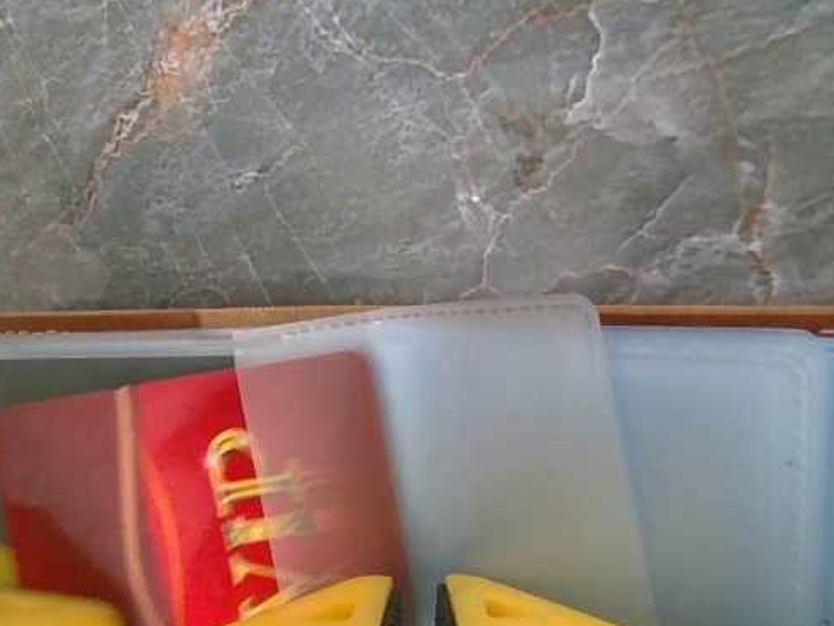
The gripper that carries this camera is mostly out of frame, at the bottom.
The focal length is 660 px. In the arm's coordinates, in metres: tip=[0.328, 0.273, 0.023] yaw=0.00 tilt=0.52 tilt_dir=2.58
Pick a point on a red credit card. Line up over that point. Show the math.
Red credit card: at (187, 508)
Going straight down, the gripper lands at: (421, 603)
Offset right in the picture ≈ -0.030 m
Offset up in the picture ≈ 0.013 m
Picture right, in the arm's axes = (cos(yaw), sin(yaw)) = (cos(0.00), sin(0.00)) = (1.000, 0.000)
Picture up, in the arm's axes = (-sin(yaw), cos(yaw)) = (0.000, 1.000)
Move = offset right × picture right + offset up × picture up = -0.030 × (1.000, 0.000) + 0.013 × (0.000, 1.000) = (-0.030, 0.013) m
Target = tip + move = (0.328, 0.273) + (-0.030, 0.013) = (0.298, 0.286) m
Length of the move = √((-0.030)² + 0.013²) = 0.033 m
Lined up already (within 0.02 m)? 0.033 ≥ 0.02, so no
